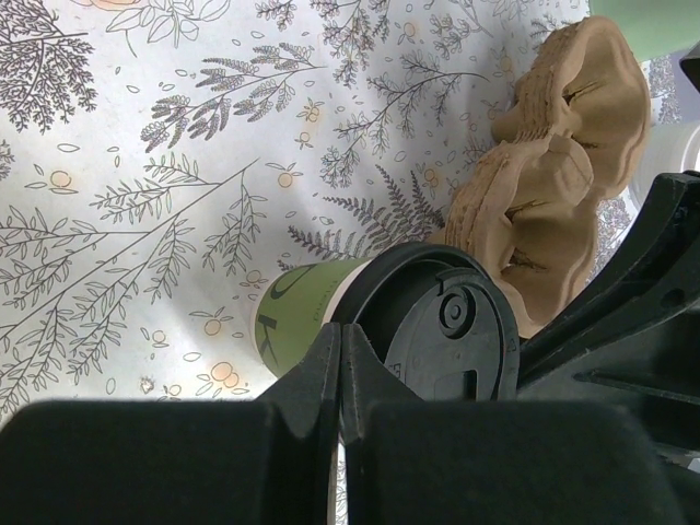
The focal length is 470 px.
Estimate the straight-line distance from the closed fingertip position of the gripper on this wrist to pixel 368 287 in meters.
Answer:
0.015

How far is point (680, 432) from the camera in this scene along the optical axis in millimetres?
182

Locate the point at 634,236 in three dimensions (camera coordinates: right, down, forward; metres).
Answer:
(0.120, -0.011, 0.197)

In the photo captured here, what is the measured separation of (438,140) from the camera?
0.321 m

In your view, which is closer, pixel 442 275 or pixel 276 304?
pixel 442 275

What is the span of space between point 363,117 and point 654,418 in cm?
21.4

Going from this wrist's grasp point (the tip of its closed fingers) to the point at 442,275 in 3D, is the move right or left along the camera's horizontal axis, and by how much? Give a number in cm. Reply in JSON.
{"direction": "right", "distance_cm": 3.3}

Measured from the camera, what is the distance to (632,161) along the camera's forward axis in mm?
332

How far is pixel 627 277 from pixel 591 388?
4.8 centimetres

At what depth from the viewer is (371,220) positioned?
293 mm

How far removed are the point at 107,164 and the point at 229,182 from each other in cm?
5.7

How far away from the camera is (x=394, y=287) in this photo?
155 mm

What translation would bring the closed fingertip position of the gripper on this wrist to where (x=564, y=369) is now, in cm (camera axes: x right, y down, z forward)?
(8.6, 2.1, 3.3)

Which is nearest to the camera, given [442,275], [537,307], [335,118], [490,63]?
[442,275]

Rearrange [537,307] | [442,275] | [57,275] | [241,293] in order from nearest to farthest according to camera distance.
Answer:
1. [442,275]
2. [57,275]
3. [241,293]
4. [537,307]

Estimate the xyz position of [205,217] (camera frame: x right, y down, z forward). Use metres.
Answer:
(-0.073, -0.023, 0.238)

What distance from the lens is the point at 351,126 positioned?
0.283 meters

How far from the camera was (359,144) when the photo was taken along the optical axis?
28.6 cm

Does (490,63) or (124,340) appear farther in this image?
(490,63)

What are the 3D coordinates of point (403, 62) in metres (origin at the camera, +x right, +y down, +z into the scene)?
(0.034, -0.128, 0.302)

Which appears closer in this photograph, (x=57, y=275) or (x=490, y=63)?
(x=57, y=275)

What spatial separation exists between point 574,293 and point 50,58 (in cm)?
31.0

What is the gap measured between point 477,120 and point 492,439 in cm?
33.9

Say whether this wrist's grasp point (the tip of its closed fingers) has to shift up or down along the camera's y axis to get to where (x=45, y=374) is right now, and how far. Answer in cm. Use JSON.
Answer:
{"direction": "down", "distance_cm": 2.9}

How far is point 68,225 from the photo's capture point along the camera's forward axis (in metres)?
0.206

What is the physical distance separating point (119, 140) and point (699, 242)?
0.242 meters

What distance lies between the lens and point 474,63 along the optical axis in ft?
1.104
